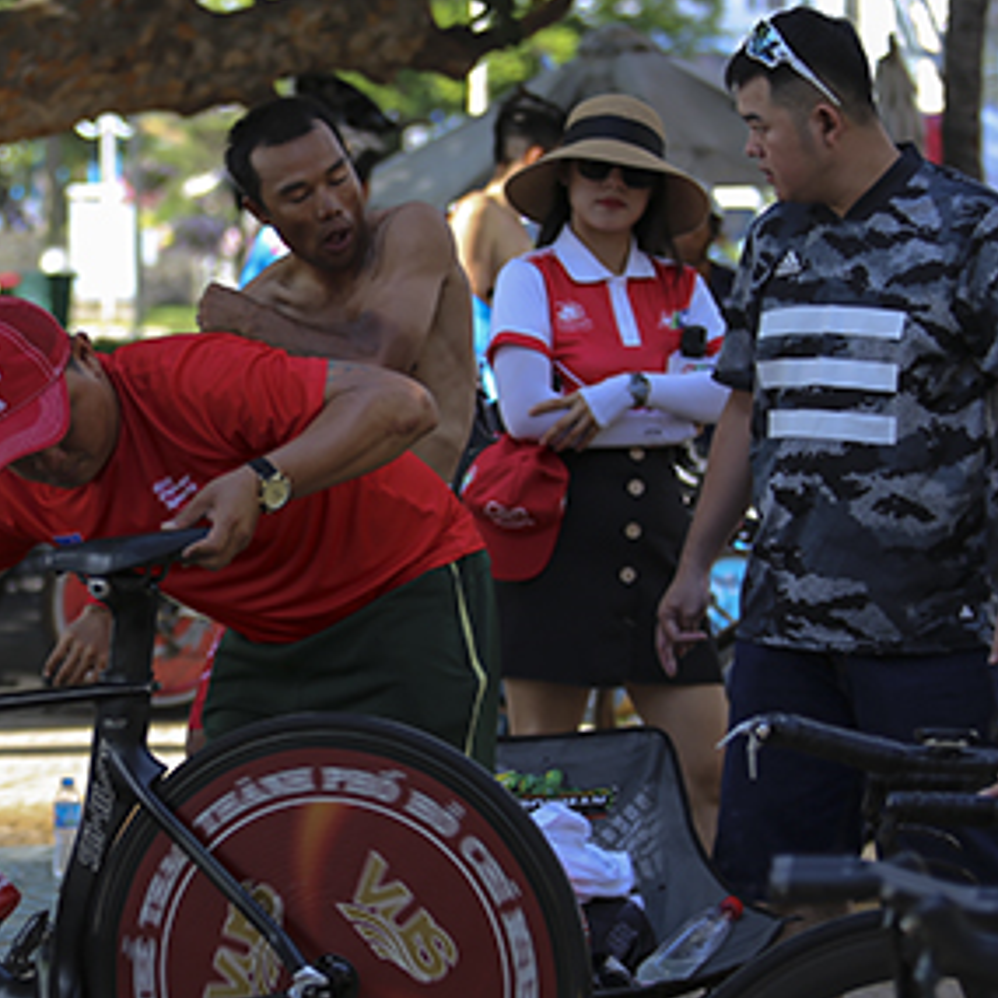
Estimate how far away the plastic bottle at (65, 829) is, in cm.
674.2
